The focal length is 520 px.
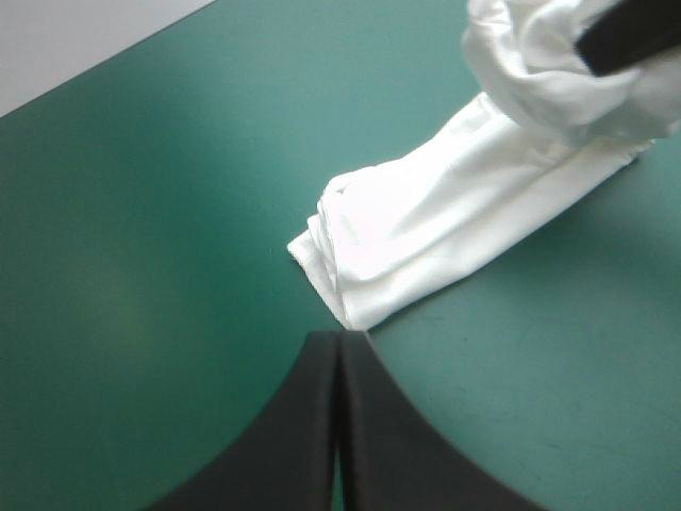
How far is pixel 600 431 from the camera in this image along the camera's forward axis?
1.235 feet

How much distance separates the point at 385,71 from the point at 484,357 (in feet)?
0.932

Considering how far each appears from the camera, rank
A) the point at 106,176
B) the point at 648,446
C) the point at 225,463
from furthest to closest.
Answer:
the point at 106,176
the point at 648,446
the point at 225,463

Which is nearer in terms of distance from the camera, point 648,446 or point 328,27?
point 648,446

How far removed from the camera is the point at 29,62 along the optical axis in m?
0.604

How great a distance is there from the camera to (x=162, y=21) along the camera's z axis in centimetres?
59.2

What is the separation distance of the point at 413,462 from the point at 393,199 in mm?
391

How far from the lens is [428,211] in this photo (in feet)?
1.452

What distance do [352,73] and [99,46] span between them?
295 millimetres

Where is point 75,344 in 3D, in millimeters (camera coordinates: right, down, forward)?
(-231, 102, 471)

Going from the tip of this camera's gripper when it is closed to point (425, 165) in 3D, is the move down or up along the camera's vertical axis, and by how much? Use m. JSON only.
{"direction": "up", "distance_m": 0.088}

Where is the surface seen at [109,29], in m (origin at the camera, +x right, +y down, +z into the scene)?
(-0.257, -0.227, 0.601)

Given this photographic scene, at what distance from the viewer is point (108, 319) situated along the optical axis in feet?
1.554

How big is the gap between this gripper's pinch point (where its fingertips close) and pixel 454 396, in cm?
30.9

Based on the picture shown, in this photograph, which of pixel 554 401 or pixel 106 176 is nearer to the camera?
pixel 554 401

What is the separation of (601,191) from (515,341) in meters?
0.146

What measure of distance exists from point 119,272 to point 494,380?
34.0cm

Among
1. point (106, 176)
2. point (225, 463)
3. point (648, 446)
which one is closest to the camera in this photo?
point (225, 463)

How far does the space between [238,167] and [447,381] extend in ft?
0.891

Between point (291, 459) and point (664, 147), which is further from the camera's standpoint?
point (664, 147)

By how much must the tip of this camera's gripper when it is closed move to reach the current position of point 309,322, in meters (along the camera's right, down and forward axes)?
(-0.024, 0.046, 0.321)

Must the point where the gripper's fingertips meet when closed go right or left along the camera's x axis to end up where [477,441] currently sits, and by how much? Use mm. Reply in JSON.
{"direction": "right", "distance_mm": 101}

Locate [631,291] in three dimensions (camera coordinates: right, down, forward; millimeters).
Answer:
(226, 47, 406)

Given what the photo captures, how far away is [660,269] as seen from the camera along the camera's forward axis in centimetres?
40.8

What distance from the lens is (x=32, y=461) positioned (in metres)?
0.440

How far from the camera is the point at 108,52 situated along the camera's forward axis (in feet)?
1.934

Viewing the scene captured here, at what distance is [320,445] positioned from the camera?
0.073 meters
